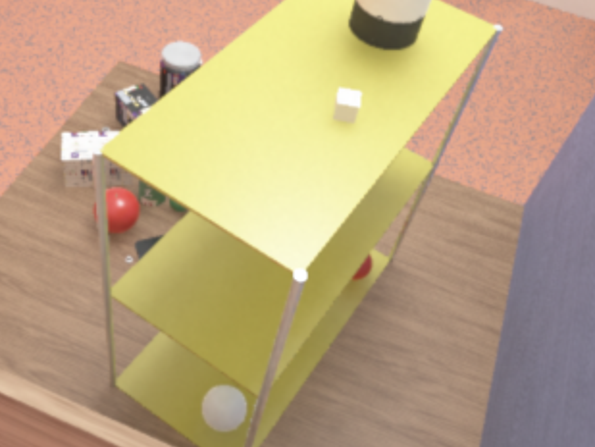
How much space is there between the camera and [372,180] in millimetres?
720

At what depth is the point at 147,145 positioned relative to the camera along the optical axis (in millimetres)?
697

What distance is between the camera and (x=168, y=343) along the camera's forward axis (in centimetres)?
113.0

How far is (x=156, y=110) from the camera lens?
730 mm

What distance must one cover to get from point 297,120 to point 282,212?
13.2cm

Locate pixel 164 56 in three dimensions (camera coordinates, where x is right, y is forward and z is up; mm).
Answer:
(-262, 1375, 329)

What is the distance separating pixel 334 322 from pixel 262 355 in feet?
1.201

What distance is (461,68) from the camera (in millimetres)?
862

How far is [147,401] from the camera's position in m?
1.063

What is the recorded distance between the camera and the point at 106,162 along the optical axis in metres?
1.270

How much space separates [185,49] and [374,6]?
2.175 feet

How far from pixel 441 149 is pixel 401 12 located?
318mm

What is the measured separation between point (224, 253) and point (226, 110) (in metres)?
0.256

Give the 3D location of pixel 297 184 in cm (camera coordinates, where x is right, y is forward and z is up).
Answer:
(0.0, 69.9, 3.9)

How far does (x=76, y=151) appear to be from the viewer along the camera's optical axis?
1258 millimetres

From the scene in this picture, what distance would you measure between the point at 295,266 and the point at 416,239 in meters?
0.767

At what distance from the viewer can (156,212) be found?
51.15 inches

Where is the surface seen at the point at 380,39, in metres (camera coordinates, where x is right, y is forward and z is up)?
(0.098, 0.851, 0.220)
